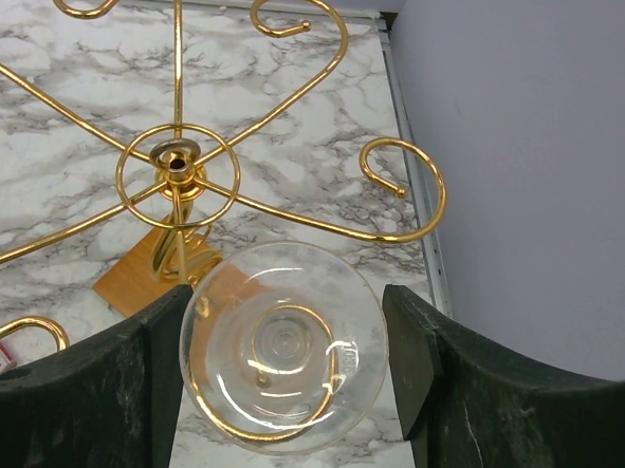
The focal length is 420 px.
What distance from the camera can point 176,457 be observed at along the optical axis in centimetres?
42.6

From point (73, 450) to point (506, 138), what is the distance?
51.5cm

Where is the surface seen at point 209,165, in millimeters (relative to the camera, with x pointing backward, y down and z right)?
(-552, -91, -136)

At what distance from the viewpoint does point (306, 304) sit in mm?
149

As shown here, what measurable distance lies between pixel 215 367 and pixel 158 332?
0.120 feet

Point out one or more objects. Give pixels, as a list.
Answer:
- wine glass [283, 344]

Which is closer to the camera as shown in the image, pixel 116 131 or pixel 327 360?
pixel 327 360

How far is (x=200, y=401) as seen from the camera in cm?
13.0

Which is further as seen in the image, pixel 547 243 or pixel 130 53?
pixel 130 53

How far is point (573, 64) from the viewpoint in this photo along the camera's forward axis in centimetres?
39.0

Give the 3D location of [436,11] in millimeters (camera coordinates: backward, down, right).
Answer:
(-621, -332, 184)

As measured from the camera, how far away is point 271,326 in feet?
0.478

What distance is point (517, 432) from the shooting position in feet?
0.189

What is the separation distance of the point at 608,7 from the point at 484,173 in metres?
0.207

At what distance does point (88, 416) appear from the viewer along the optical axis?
0.071 metres

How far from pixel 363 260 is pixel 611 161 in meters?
0.288

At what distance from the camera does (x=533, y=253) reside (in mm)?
444

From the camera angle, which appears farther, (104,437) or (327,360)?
(327,360)
